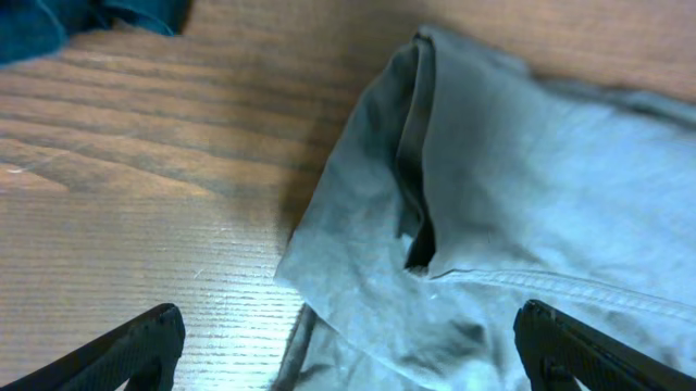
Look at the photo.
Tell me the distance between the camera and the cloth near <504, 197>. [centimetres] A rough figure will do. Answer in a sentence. I'd estimate 20 cm.
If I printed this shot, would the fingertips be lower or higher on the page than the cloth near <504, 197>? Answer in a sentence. The fingertips are lower in the shot.
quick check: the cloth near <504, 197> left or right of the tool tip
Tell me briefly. My answer: right.
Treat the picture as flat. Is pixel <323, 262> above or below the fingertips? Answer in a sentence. Pixel <323, 262> appears above the fingertips in the picture.
